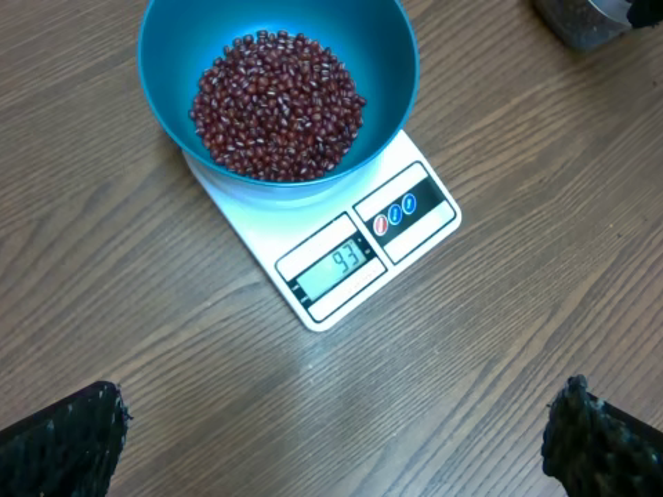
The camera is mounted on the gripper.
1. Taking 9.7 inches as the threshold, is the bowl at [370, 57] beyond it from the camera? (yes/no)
yes
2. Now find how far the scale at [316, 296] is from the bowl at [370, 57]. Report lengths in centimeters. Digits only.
17.6
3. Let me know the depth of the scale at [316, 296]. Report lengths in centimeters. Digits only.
32.5
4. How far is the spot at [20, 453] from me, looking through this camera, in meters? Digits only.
0.067
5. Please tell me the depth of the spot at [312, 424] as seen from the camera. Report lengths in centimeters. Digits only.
32.3
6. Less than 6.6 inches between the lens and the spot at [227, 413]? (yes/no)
no
